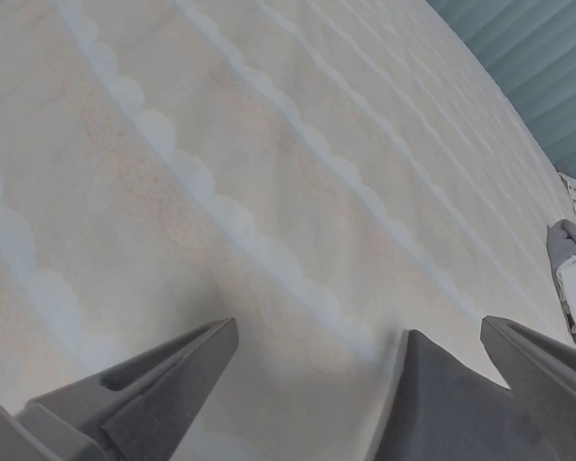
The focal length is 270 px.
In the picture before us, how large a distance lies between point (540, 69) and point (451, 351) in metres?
1.532

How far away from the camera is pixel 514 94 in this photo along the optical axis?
930 millimetres

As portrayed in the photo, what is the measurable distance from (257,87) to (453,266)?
7.79 inches

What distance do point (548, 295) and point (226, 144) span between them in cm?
45.7

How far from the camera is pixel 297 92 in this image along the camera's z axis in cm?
17.2

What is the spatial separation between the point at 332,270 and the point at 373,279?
0.092 feet

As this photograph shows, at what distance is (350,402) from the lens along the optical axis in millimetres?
117

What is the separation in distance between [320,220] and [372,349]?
0.075 metres

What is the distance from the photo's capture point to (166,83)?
0.130 meters

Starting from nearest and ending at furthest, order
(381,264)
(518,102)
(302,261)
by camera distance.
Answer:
(302,261), (381,264), (518,102)

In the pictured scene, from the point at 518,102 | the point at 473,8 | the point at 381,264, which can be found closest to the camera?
the point at 381,264

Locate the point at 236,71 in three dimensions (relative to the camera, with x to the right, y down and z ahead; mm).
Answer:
(-37, -99, 154)

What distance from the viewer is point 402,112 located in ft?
0.756

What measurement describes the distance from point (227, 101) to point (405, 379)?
18.5 cm

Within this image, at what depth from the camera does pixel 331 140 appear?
0.171 metres

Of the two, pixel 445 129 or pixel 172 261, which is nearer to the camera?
pixel 172 261

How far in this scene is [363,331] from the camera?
0.134 meters

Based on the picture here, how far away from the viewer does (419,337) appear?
14.0 cm

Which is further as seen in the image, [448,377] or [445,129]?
[445,129]

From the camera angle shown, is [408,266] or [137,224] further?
[408,266]

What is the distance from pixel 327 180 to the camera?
0.518 ft

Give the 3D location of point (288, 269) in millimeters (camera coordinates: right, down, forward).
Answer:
(0, 19, 129)

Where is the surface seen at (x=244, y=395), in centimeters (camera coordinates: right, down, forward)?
(-2.0, 6.6, 10.2)
